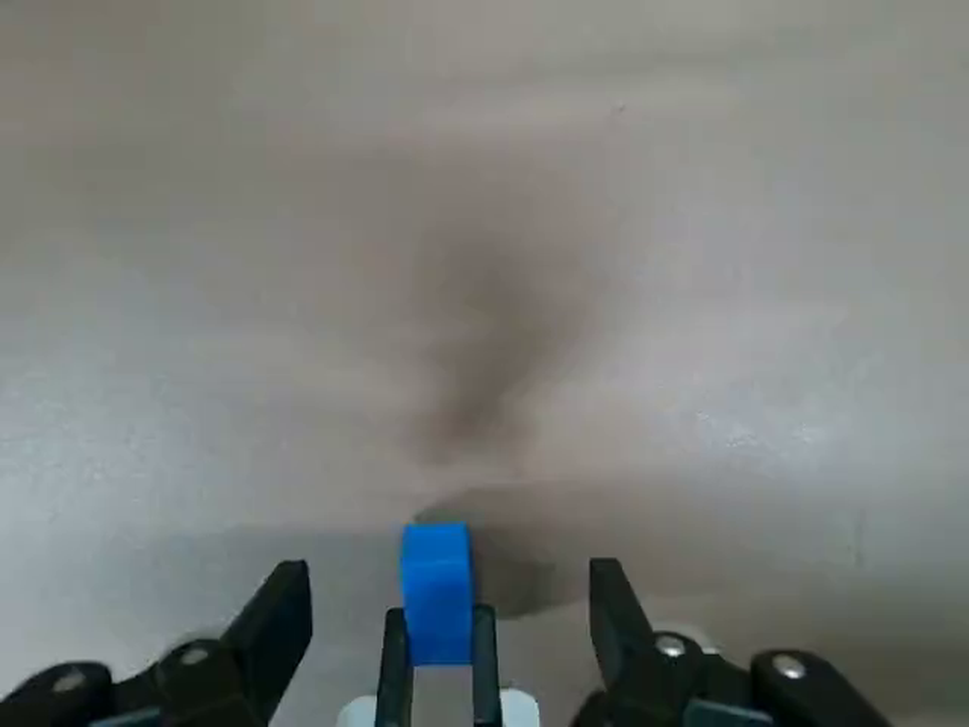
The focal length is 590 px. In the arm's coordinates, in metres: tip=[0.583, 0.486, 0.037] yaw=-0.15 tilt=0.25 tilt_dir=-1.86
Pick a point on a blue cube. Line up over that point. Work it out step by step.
Blue cube: at (436, 583)
Spot straight below the gripper: (454, 571)
Offset right in the image ≈ -0.004 m
Offset up in the image ≈ -0.001 m
Image right, in the arm's axes = (cos(yaw), sin(yaw)) = (cos(-0.15), sin(-0.15)) = (0.989, -0.149)
Image up, in the arm's axes = (-sin(yaw), cos(yaw)) = (0.149, 0.989)
Move = offset right × image right + offset up × image up = -0.004 × (0.989, -0.149) + (-0.001) × (0.149, 0.989) = (-0.004, 0.000) m
Target = tip + move = (0.583, 0.486) + (-0.004, 0.000) = (0.579, 0.486) m
Length of the move = √((-0.004)² + 0.000²) = 0.004 m
Lined up already (within 0.02 m)? 0.004 < 0.02, so yes
